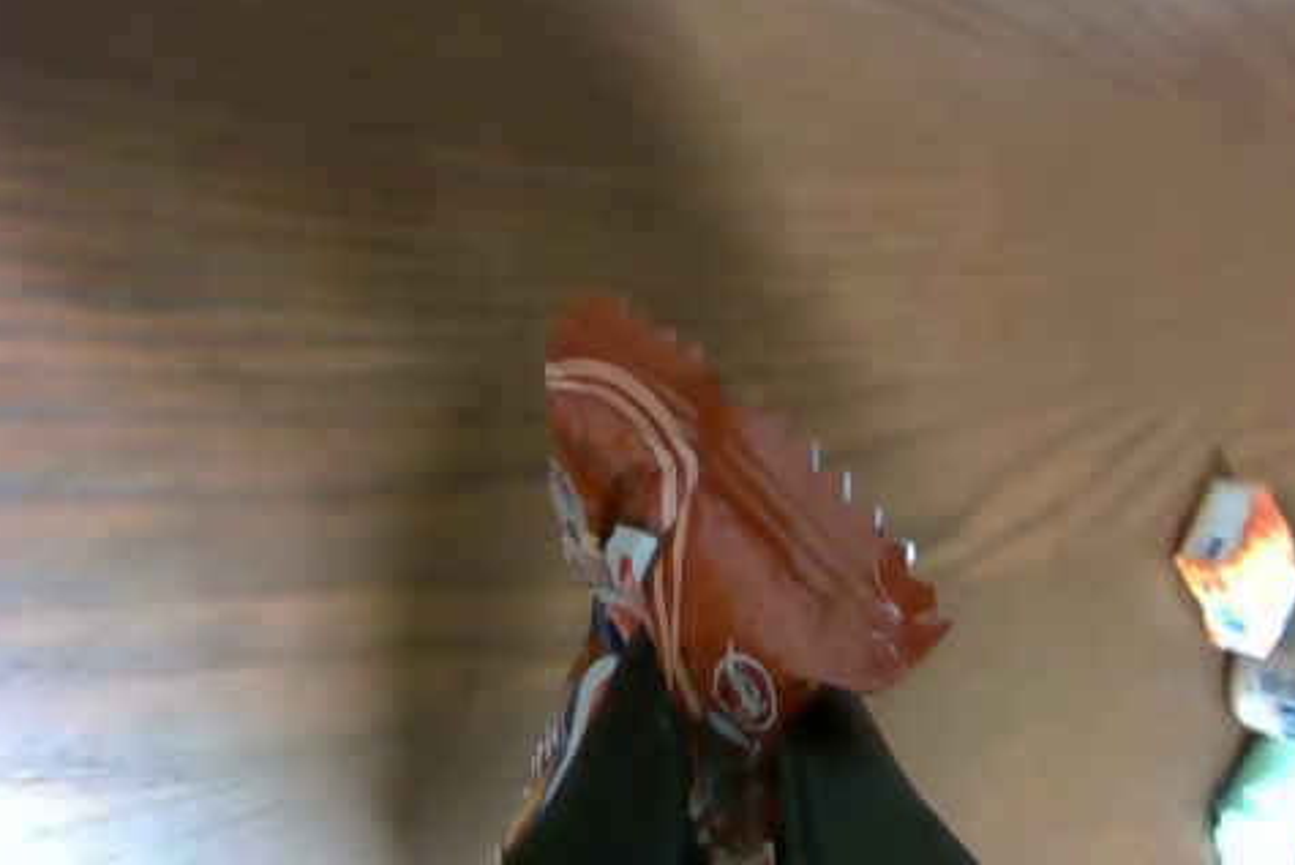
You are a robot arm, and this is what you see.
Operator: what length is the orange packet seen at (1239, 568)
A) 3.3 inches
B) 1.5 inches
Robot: A
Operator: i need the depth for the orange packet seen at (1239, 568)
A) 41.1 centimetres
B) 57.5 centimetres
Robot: A
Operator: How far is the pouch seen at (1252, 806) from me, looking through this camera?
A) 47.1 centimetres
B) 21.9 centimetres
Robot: A
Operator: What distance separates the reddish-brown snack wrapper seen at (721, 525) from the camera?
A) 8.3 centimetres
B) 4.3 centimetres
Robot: A
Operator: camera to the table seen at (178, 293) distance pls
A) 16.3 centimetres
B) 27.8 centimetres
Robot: A
